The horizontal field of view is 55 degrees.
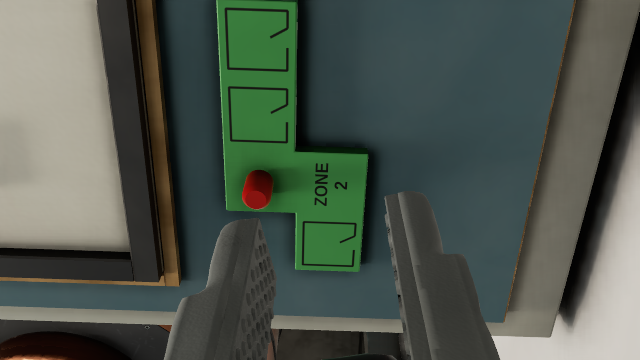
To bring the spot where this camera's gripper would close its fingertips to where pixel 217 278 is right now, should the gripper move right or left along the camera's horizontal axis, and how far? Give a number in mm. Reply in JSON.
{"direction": "left", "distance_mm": 25}

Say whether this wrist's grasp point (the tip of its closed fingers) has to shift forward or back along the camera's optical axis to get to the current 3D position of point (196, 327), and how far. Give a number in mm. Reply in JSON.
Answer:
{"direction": "back", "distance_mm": 39}

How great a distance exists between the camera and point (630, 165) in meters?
0.314

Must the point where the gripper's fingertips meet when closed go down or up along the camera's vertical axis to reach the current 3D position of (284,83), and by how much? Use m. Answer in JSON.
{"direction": "up", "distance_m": 0.060}

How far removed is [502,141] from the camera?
304 mm

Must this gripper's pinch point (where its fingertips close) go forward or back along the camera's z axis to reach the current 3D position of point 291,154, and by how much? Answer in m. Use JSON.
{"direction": "forward", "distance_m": 0.141}

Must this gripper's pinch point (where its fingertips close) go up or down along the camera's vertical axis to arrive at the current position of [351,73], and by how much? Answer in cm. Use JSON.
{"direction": "up", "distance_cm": 6.5}

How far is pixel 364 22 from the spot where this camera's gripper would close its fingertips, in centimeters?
14.8

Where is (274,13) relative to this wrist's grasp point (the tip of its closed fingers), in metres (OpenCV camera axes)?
(-0.022, -0.088, 0.110)

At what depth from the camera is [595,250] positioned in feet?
1.148

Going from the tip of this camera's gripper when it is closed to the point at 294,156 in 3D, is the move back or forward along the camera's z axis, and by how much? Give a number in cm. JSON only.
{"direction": "forward", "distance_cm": 14.2}

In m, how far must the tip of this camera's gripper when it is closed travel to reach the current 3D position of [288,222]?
0.171

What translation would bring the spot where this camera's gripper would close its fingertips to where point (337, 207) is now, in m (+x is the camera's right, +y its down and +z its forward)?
(0.007, -0.001, 0.155)

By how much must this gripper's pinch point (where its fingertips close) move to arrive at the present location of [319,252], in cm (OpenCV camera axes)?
(-0.2, 2.4, 16.8)

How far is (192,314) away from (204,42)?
7.29 inches

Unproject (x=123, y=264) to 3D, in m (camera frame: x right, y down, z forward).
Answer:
(-0.104, 0.045, 0.325)

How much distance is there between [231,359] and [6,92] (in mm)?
234

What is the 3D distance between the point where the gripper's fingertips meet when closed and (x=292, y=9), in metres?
0.141

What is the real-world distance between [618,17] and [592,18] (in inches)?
0.47

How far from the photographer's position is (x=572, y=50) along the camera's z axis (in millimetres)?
294
